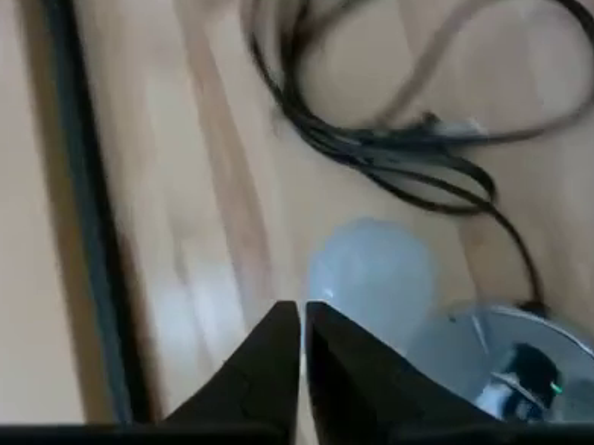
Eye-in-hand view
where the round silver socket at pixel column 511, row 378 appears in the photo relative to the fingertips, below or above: Below.
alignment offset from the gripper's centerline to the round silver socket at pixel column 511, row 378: Right by 9 cm; down by 7 cm.
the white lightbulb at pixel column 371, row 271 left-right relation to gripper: Right.
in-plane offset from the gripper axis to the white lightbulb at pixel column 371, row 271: Right by 5 cm; down by 4 cm.
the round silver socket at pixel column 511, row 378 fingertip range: 14 cm.
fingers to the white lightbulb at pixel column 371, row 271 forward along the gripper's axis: 13 cm.
